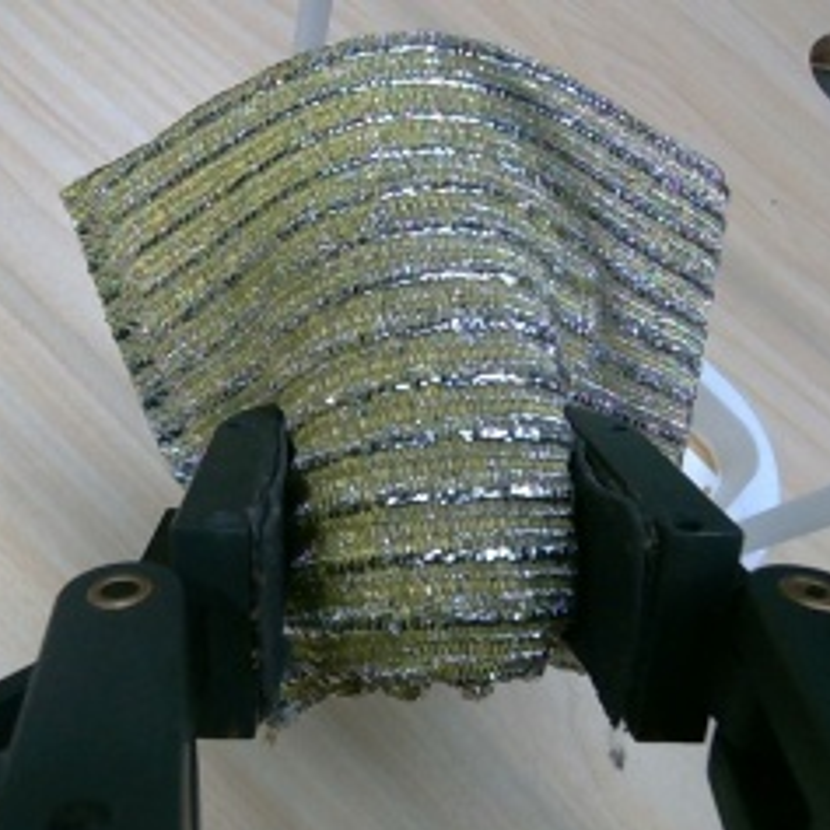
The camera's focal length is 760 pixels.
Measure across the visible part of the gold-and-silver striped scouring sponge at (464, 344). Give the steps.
Physical span ≈ 9.5 cm
Edges: (171, 465), (719, 241)
Span in the image = √((719 − 171)² + (465 − 241)²) = 592 px
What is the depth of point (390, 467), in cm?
8.8
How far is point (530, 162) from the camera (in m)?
0.11
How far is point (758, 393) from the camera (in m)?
0.22
